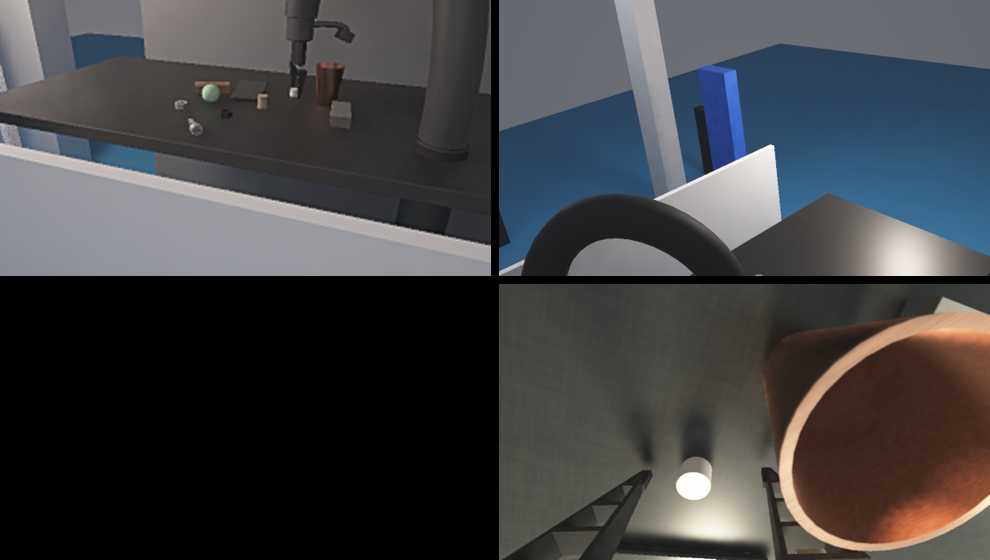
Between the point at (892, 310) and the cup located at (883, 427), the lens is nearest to the cup located at (883, 427).
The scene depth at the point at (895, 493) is 8 cm.
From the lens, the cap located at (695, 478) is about 15 cm away.
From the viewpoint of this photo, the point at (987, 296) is 13 cm away.
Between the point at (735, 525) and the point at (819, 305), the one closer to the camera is the point at (819, 305).
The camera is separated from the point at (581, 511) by 12 cm.
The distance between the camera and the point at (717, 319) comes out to 13 cm.
